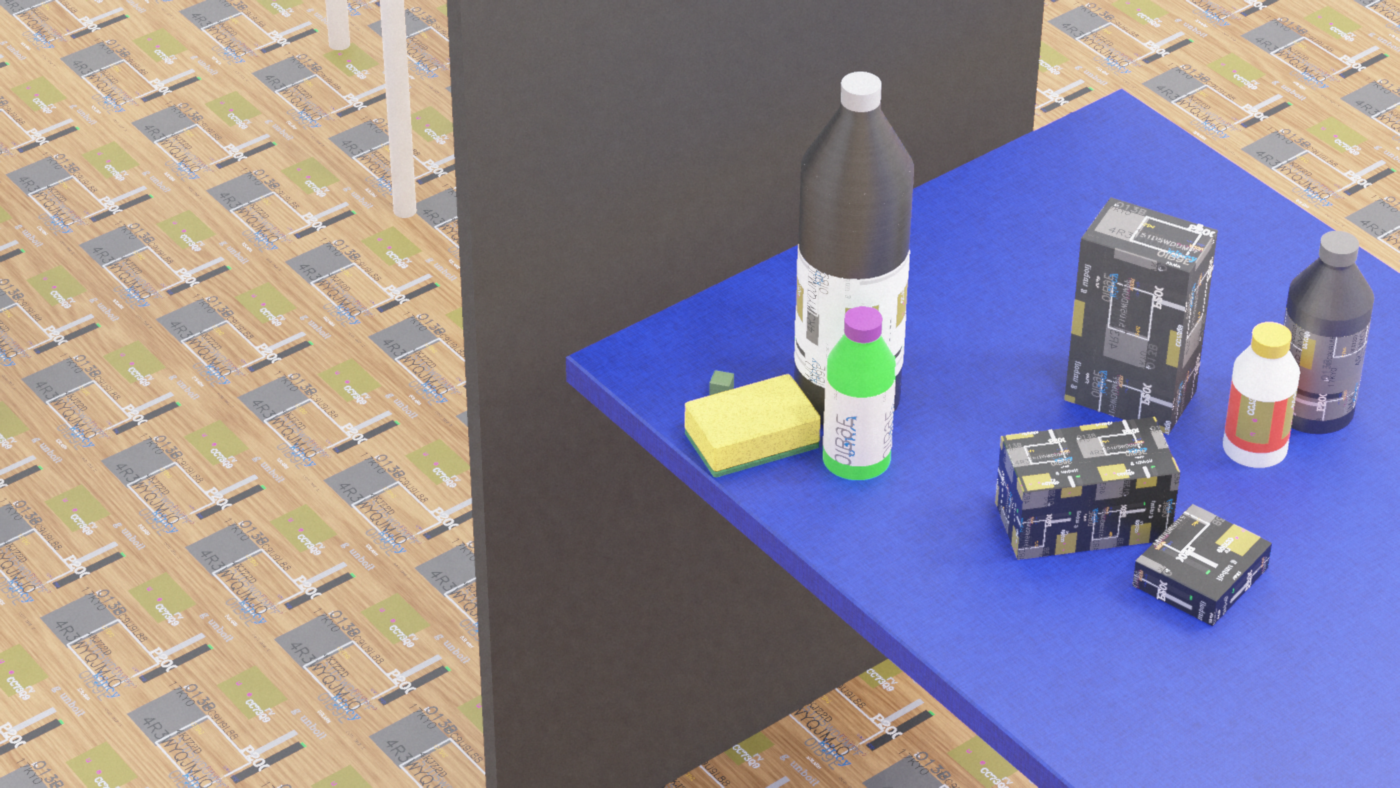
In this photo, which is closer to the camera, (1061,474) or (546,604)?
(1061,474)

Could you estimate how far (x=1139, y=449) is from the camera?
2612 millimetres

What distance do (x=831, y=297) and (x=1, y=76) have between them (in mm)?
2055

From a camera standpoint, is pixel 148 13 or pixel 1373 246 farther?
pixel 148 13

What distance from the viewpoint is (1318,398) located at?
2.711 meters

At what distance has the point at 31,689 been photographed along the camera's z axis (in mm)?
3554

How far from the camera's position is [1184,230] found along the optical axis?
2664 millimetres

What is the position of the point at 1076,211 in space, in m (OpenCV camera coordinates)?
(0.331, -0.160, 2.961)

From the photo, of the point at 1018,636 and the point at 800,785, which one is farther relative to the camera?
the point at 800,785

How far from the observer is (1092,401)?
2.751 m

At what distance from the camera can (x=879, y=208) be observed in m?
2.594

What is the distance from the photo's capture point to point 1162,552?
258.6 centimetres

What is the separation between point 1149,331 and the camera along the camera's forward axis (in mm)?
2679

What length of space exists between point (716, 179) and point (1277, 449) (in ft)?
1.931

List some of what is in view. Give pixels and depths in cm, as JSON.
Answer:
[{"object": "sponge", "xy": [752, 425], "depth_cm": 268.8}, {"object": "box", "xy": [1202, 564], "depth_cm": 257.6}]

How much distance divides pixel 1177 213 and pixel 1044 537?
1.536 feet

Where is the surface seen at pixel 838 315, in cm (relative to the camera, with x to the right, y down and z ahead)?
(10.9, -6.2, 266.1)

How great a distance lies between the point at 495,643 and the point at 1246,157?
153.8 centimetres
